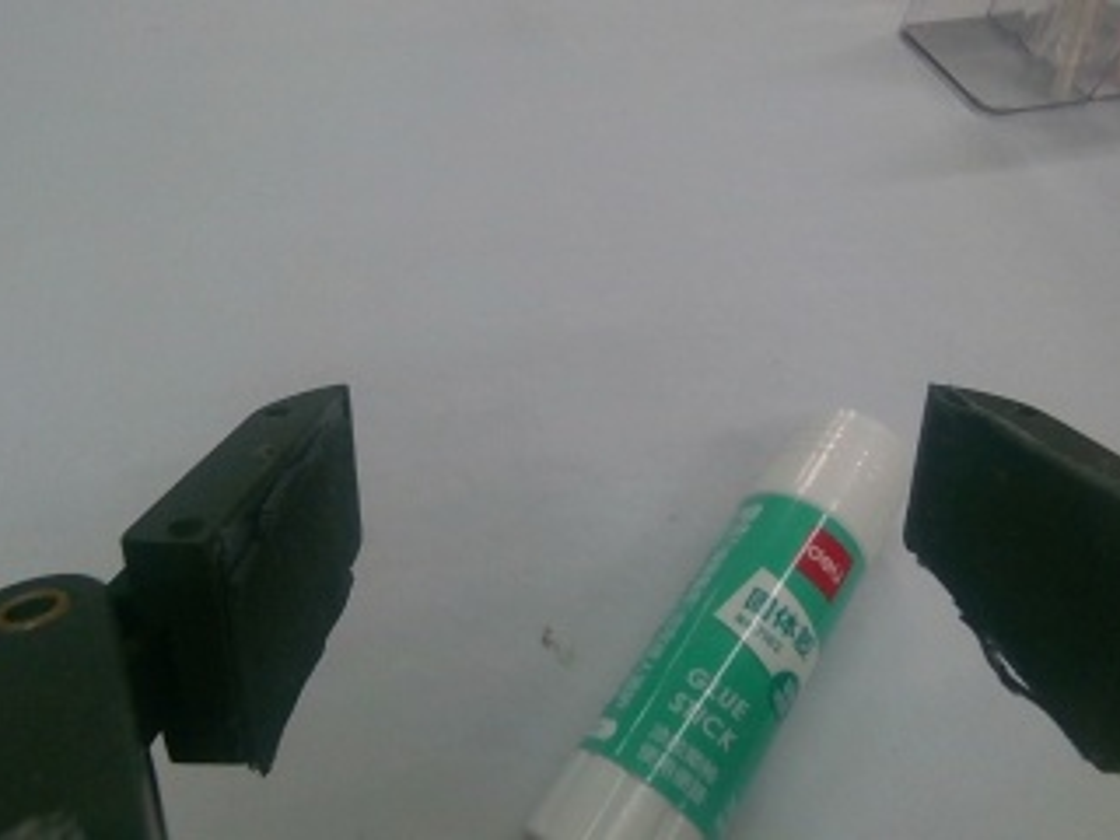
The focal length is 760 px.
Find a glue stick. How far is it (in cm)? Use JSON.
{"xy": [652, 782], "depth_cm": 11.2}
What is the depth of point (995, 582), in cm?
8.1
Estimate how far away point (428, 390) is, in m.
0.176
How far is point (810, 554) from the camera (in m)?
0.131
